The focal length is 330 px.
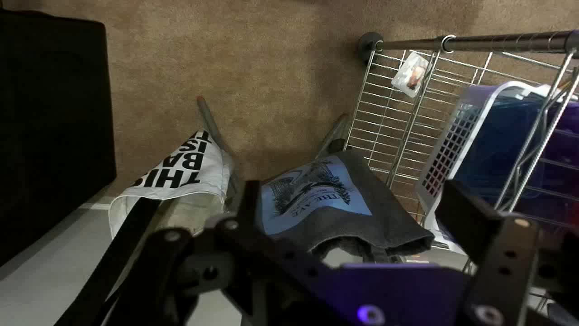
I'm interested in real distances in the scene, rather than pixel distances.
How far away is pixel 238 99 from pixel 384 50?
531 millimetres

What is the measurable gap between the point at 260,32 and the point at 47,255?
3.123ft

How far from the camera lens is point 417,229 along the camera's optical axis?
20.70 inches

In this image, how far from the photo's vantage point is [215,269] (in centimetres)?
11.5

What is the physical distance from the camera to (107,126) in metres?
1.180

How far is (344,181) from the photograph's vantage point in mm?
630

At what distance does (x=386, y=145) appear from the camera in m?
1.199

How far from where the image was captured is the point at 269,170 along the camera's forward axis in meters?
1.318

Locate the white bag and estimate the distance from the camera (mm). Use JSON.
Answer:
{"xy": [180, 167], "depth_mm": 586}

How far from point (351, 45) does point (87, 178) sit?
3.267 ft

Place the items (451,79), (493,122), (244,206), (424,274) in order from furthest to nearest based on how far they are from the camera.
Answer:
(451,79) → (493,122) → (244,206) → (424,274)

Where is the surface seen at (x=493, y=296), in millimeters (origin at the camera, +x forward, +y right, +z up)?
(76, 46, -30)

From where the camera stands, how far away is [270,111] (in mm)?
1227

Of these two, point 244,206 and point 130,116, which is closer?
point 244,206

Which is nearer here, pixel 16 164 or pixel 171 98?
pixel 16 164

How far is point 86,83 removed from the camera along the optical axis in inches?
41.25

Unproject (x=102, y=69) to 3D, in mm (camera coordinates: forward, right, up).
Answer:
(1114, -636, 318)

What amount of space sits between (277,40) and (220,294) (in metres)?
0.821
